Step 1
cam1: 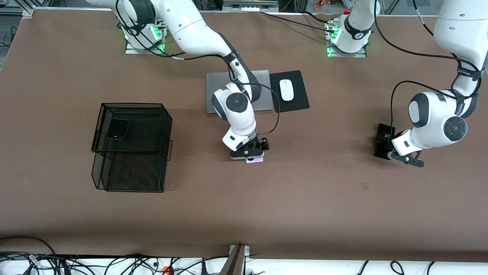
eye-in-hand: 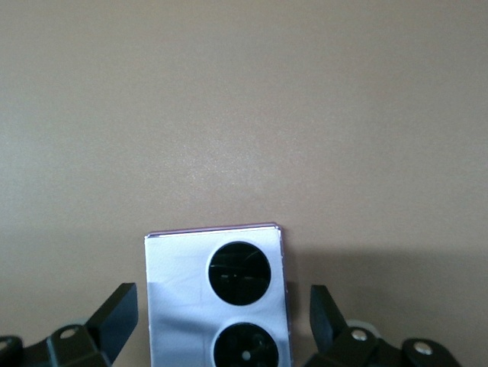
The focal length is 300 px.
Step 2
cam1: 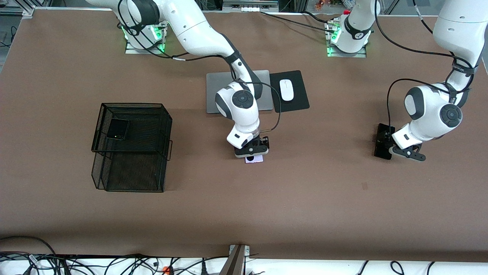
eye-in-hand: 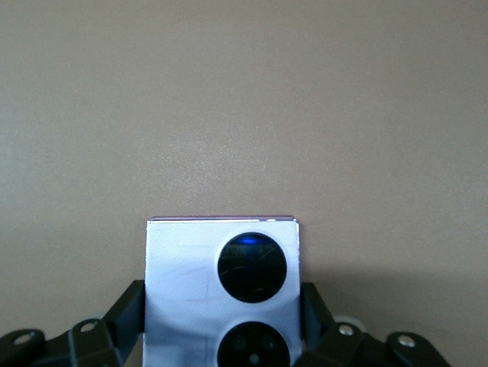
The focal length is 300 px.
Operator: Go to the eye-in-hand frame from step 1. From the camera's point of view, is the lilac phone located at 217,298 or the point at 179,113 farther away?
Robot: point at 179,113
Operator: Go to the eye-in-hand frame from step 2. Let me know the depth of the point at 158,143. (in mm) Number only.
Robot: 170
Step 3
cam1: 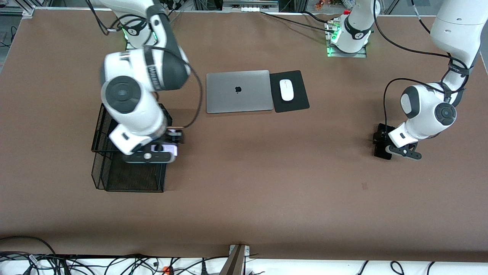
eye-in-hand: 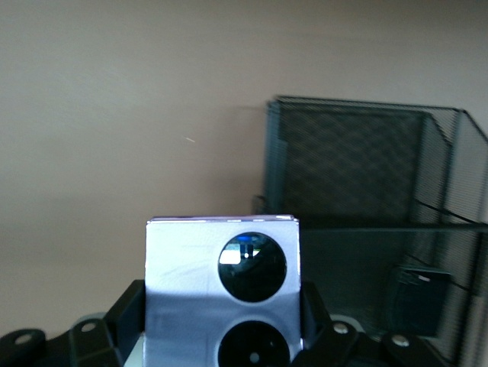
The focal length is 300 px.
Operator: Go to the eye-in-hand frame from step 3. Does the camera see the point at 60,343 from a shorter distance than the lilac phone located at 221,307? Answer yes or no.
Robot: yes
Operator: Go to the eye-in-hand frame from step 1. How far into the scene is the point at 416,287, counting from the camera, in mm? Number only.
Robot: 155
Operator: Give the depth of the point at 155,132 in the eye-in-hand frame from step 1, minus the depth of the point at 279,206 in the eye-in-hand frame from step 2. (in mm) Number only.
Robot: 26
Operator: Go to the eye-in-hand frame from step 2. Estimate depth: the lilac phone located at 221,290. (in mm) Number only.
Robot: 138
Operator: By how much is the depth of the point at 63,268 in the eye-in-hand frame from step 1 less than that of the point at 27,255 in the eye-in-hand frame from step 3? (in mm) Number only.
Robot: 234
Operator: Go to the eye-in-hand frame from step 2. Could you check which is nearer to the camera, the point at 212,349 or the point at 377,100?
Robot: point at 212,349
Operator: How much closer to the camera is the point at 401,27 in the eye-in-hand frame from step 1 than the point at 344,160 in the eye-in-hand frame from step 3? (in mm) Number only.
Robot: 269
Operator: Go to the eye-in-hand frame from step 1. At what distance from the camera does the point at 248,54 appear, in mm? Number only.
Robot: 182
